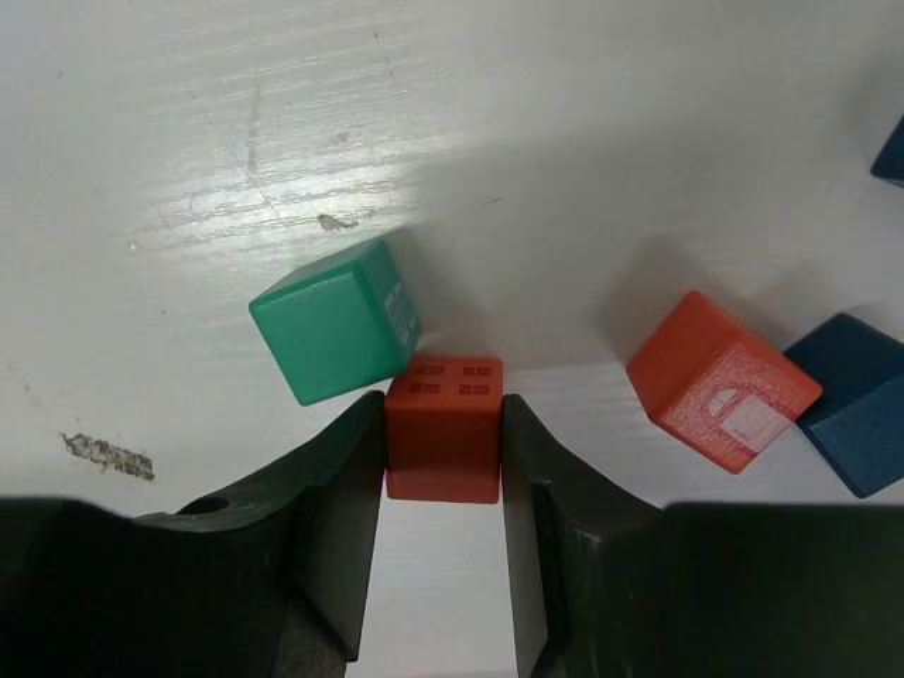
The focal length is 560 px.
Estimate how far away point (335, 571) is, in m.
0.087
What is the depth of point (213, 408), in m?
0.174
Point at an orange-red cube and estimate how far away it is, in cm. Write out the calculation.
Pixel: (711, 382)
Opposite edges: (655, 335), (776, 436)
Apparent size = √((776 − 655)² + (436 − 335)²) = 158 px
Actual size ≈ 3.8 cm
Distance = focal length × actual size ÷ apparent size = 560 × 3.8 ÷ 158 = 13.5 cm
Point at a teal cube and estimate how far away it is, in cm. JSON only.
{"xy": [336, 324], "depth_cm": 12.9}
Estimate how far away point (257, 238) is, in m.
0.153
